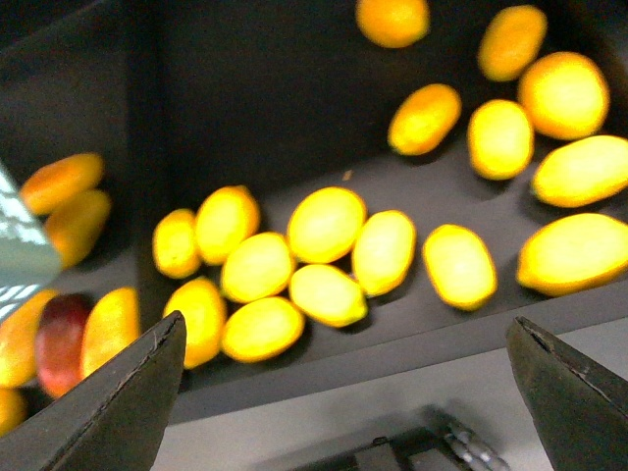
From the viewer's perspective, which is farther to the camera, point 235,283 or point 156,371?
point 235,283

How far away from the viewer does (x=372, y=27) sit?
0.463 m

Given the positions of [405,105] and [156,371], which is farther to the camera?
[405,105]

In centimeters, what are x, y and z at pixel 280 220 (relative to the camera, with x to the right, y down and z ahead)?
(-3.8, -2.2, 43.3)

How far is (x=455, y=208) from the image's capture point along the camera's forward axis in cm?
38.0

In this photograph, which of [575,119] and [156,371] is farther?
[575,119]

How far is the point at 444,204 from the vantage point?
0.385 metres

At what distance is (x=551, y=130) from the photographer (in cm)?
36.0

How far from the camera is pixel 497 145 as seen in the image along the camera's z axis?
34.9 centimetres

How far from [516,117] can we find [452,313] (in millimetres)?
188

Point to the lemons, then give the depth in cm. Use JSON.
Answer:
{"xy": [326, 224], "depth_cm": 36.3}

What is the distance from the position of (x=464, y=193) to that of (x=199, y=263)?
287 millimetres

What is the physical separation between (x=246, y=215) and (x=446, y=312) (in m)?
0.219

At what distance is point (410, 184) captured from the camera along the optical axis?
40.4 centimetres

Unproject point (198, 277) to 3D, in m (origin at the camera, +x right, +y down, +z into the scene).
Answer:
(-0.128, 0.041, 0.433)

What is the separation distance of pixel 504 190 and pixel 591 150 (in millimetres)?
75

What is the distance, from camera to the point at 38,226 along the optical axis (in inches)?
11.28

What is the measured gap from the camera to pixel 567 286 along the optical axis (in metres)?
0.296

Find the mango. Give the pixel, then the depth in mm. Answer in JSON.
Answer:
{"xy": [111, 329], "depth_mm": 386}
